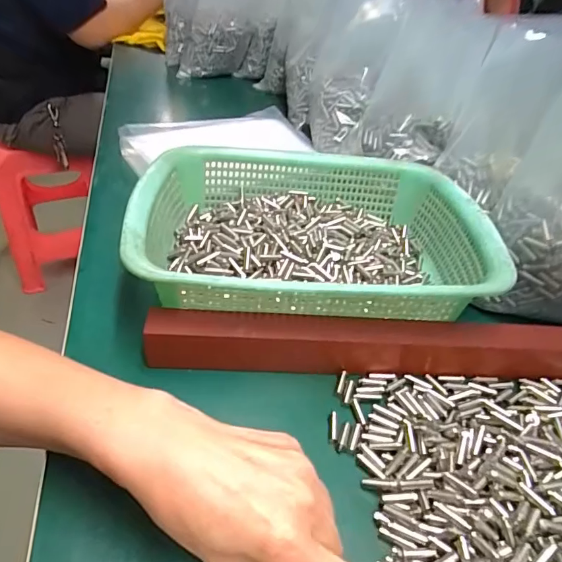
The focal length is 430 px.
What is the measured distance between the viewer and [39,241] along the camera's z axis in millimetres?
1391

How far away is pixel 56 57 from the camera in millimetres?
986

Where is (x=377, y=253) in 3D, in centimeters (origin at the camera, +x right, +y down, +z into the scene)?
(9.2, -2.6, 41.3)

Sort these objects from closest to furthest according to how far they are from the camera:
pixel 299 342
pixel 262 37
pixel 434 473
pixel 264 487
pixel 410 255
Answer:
pixel 264 487 → pixel 434 473 → pixel 299 342 → pixel 410 255 → pixel 262 37

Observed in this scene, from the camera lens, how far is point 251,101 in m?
0.86

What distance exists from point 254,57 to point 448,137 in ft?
1.71

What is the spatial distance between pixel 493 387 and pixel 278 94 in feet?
2.25

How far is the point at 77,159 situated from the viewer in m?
1.19

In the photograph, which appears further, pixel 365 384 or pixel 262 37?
pixel 262 37

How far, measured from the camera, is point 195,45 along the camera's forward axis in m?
0.83

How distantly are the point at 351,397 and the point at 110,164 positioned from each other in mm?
413

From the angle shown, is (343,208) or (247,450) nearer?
(247,450)

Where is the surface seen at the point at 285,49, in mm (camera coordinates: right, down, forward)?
(9, -431, 807)

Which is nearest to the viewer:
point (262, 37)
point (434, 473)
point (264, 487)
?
point (264, 487)

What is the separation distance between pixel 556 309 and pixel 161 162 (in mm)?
378

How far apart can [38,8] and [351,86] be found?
685mm

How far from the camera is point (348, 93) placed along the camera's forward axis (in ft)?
2.01

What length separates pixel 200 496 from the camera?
195mm

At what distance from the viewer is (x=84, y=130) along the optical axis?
1136mm

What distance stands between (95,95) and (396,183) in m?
0.91

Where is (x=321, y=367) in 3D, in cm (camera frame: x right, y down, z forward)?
(3.1, 6.6, 33.3)

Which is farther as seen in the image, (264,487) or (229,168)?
(229,168)

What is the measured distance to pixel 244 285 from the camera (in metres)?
0.29
